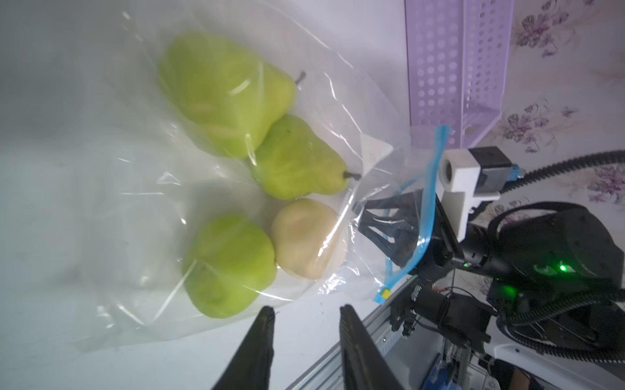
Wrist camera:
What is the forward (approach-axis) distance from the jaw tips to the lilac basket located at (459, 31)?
28.7 centimeters along the approach axis.
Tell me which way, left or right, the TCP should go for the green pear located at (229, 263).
Left, I think.
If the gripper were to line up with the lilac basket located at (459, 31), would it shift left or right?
I'm going with right.
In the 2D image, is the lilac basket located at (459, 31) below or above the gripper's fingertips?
The lilac basket located at (459, 31) appears above the gripper's fingertips in the 2D image.
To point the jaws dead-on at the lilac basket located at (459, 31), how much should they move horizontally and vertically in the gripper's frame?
Move 19.9 centimeters to the right and 13.5 centimeters up.
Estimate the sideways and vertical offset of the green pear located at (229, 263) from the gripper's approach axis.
In gripper coordinates, pointing the fingers straight at the green pear located at (229, 263) calls for a shift of 5.5 centimeters to the left and 2.1 centimeters down.
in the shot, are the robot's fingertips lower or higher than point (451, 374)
The robot's fingertips are higher in the shot.
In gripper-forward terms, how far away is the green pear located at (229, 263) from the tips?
Approximately 5.2 centimeters.
